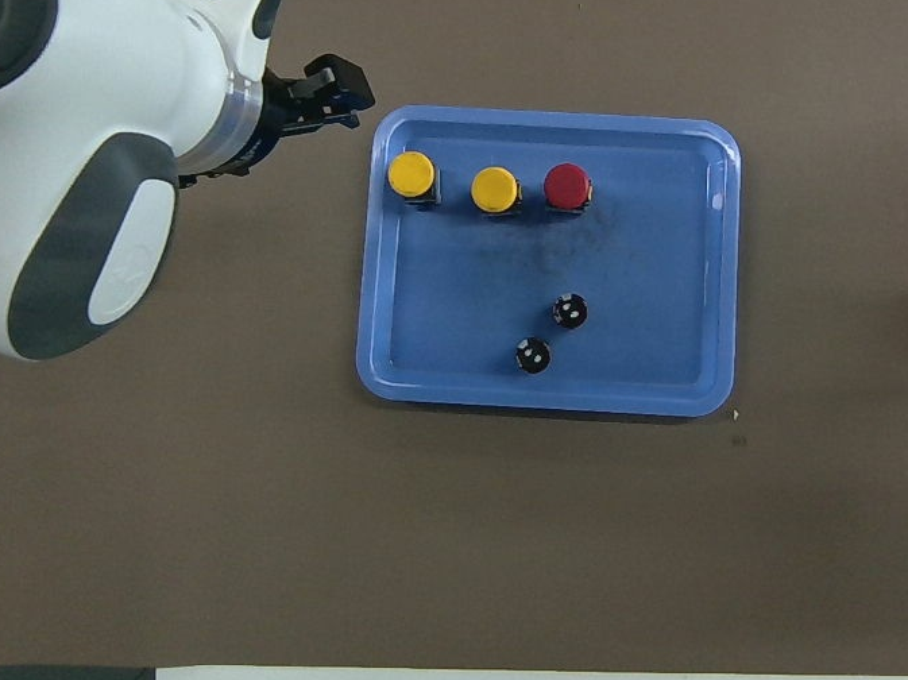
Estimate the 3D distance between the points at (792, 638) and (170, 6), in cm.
72.6
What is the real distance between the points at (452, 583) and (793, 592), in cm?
30.2
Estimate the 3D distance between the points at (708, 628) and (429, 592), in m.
0.248
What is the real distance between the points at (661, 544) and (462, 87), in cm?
45.5
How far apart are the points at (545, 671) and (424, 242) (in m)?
0.394
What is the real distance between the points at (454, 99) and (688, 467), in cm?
40.0
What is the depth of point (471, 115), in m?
0.845
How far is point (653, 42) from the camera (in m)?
0.878
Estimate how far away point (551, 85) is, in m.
0.875
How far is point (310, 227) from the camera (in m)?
0.854
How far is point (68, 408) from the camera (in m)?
0.839
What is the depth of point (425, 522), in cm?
82.2
